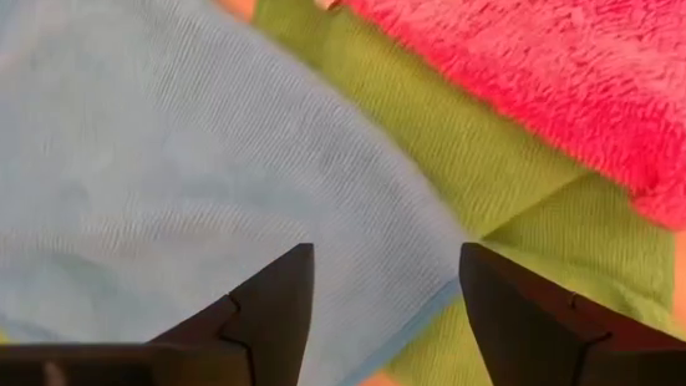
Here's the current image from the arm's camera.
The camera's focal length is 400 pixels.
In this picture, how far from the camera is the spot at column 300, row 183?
About 16.3 cm from the camera.
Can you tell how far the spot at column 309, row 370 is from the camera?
I'd estimate 16.1 cm.
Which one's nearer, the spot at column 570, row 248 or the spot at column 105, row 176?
The spot at column 570, row 248, it seems.
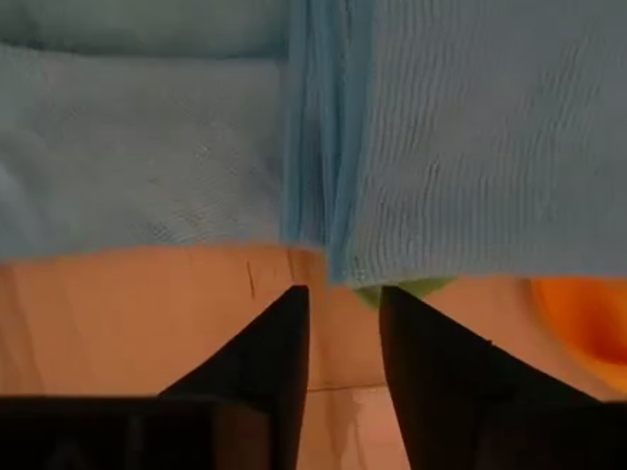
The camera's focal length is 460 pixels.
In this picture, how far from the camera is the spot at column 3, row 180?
About 15.1 cm from the camera.
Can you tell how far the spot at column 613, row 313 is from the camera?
I'd estimate 16.7 cm.
